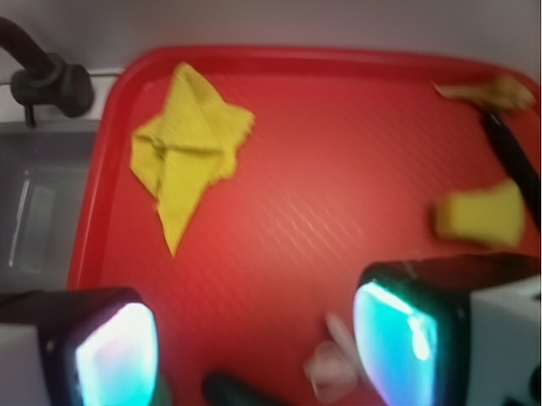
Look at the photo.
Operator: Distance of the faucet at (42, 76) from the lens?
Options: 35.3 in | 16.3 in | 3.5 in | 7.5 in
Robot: 7.5 in
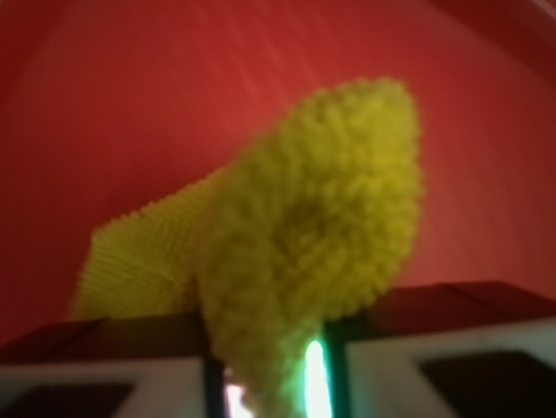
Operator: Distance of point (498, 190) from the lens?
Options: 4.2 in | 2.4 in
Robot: 4.2 in
